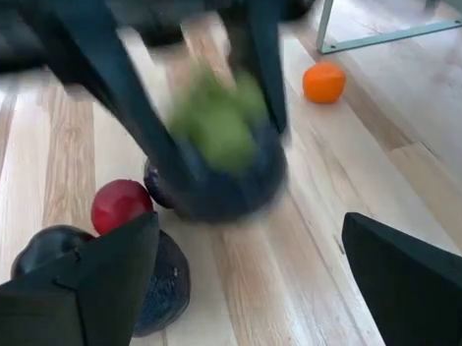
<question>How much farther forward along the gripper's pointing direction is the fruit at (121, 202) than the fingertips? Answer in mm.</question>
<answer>103 mm</answer>
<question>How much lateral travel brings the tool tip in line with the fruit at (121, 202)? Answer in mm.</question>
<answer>Left: 80 mm</answer>
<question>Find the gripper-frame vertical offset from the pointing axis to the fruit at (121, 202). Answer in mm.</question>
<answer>Down: 43 mm</answer>
